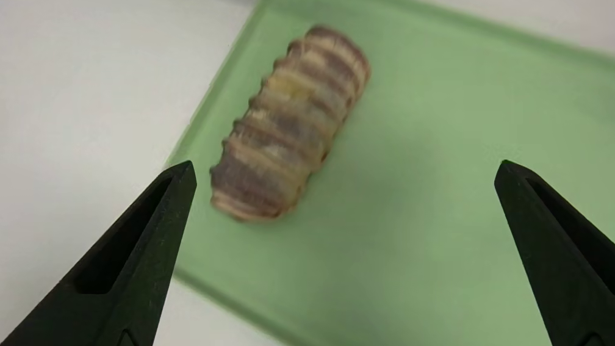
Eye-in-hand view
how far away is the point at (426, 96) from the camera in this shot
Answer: The point at (426, 96) sits about 29.7 cm away.
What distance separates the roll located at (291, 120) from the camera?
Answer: Depth: 26.7 cm.
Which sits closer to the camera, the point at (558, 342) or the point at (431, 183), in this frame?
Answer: The point at (558, 342) is the nearer one.
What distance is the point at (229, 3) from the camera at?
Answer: About 35.8 cm.
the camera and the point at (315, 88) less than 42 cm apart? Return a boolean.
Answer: true
